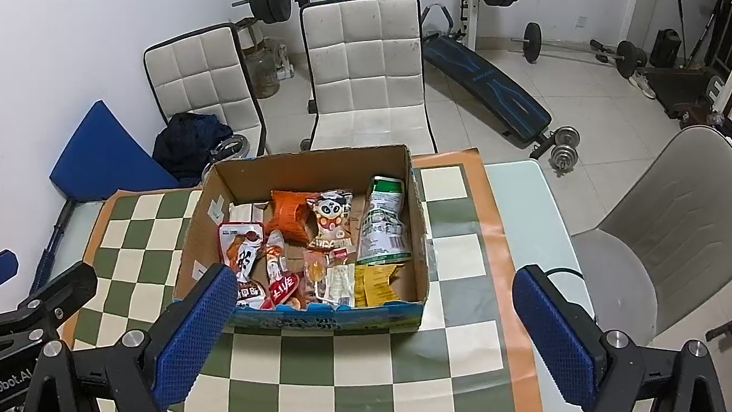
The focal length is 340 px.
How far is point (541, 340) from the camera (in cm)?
8.6
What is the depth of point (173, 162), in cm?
104.5
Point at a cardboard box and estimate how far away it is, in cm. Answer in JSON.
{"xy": [235, 182], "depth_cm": 56.0}
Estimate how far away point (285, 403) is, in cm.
36.9
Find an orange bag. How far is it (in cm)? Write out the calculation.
Location: (290, 205)
Edges: (286, 239), (295, 192)
Apparent span = √((295 - 286)² + (239 - 192)²) = 48 px
Actual span ≈ 7.9 cm
Distance = focal length · actual span / apparent span = 340 · 7.9 / 48 = 56.0 cm
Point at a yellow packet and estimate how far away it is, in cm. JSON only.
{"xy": [377, 276], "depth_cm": 44.2}
